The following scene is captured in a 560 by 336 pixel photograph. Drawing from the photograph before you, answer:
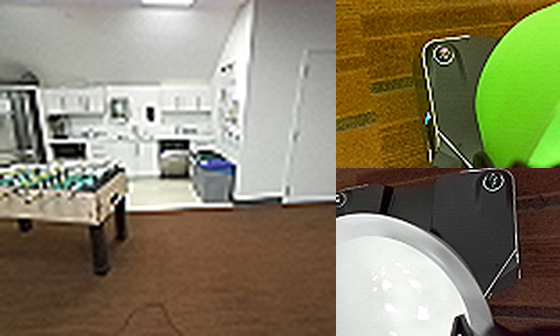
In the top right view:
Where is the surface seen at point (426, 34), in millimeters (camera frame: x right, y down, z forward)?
(-98, -226, 850)

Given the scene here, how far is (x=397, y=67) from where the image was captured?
2.588 ft

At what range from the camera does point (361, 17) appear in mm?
813

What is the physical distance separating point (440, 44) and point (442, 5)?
468mm

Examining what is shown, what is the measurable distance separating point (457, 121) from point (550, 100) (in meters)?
0.453

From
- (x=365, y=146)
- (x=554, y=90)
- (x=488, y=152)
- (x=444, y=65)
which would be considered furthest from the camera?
(x=365, y=146)

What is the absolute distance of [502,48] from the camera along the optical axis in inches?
5.34

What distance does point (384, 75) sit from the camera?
2.534ft

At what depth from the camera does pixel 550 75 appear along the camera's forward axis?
0.092 meters

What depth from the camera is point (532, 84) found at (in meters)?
0.101

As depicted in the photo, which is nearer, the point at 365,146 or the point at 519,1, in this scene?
the point at 365,146

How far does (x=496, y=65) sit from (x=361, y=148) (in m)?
0.707

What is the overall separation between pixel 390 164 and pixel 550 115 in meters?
0.722

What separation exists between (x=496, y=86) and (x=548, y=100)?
4.1 cm

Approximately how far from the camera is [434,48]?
20.27 inches

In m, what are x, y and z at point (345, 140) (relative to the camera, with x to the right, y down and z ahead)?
(-0.367, 0.200, 0.696)

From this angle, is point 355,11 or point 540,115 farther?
point 355,11

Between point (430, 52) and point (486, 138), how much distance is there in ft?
1.319

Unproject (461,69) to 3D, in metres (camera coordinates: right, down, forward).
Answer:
(0.037, -0.039, 0.502)

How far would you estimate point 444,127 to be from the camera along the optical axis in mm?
517

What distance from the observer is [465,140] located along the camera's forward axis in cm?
51.5

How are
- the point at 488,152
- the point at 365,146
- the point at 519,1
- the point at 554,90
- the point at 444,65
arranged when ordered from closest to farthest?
1. the point at 554,90
2. the point at 488,152
3. the point at 444,65
4. the point at 365,146
5. the point at 519,1

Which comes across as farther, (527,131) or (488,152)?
(488,152)
